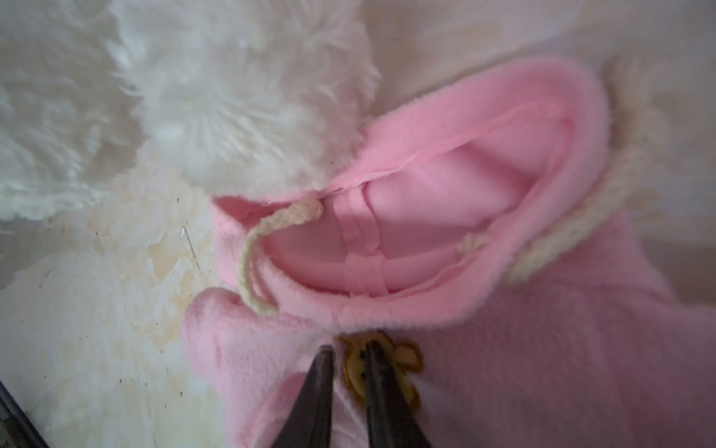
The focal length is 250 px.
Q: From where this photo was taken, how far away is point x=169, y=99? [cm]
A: 6.2 cm.
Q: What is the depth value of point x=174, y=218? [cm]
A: 17.4 cm.
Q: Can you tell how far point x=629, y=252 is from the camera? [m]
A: 0.067 m.
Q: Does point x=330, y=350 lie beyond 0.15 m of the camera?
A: No.
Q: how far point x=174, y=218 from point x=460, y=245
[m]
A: 0.181 m.
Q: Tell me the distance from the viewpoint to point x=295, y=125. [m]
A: 0.062 m.
